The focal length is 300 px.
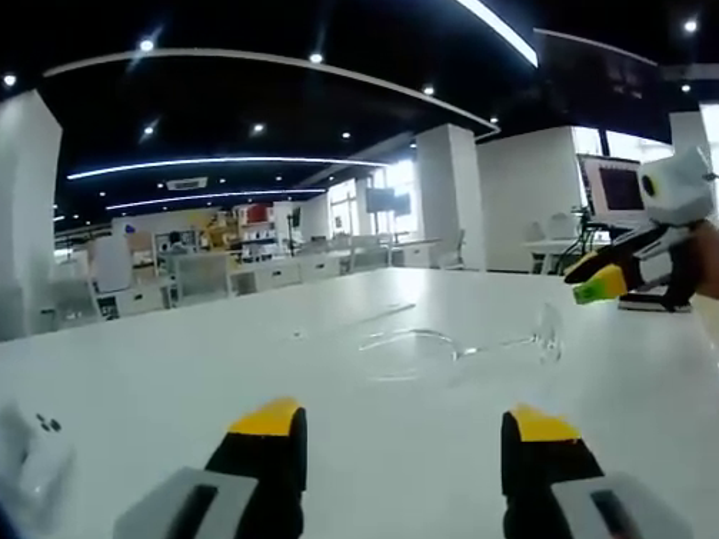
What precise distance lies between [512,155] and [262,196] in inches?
184.12

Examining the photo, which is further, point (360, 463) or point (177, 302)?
point (177, 302)

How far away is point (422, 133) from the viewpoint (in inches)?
171.37

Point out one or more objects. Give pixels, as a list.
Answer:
- glass [455, 340]

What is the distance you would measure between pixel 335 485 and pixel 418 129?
487.4 centimetres

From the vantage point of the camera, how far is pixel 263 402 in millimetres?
299

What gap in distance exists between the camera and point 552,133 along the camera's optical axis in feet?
11.29

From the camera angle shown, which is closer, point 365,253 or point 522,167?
point 365,253

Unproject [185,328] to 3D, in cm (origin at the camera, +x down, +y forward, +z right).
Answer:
(13.9, 63.3, -42.4)

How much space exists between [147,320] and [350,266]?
91.42 inches

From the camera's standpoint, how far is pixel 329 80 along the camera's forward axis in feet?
9.72

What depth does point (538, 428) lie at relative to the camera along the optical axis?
0.08 m

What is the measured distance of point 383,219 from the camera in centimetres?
498.9

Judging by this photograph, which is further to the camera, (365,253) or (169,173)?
(169,173)

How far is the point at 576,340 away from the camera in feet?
1.06

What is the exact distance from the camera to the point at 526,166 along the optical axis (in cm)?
390.3

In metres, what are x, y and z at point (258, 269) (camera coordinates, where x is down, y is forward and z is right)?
(0.001, 2.409, -0.842)

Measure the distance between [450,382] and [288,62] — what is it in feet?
9.57
